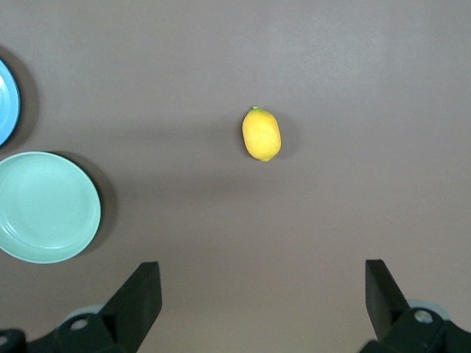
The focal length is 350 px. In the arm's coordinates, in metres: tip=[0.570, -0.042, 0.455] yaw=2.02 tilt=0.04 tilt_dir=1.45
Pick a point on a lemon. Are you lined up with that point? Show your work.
Lemon: at (261, 132)
Going straight down, the gripper lands at: (269, 142)
Offset right in the picture ~ -0.012 m
Offset up in the picture ~ 0.016 m
Picture right, in the arm's axes = (cos(yaw), sin(yaw)) = (cos(2.02), sin(2.02)) = (-0.434, 0.901)
Picture up, in the arm's axes = (-sin(yaw), cos(yaw)) = (-0.901, -0.434)
Move = offset right * picture right + offset up * picture up = -0.012 * (-0.434, 0.901) + 0.016 * (-0.901, -0.434) = (-0.009, -0.018) m
Goal = tip + move = (0.570, -0.042) + (-0.009, -0.018) = (0.561, -0.060) m
Distance to move = sqrt((-0.009)**2 + (-0.018)**2) = 0.02012 m
Lined up (within 0.02 m)? 0.02012 >= 0.02, so no
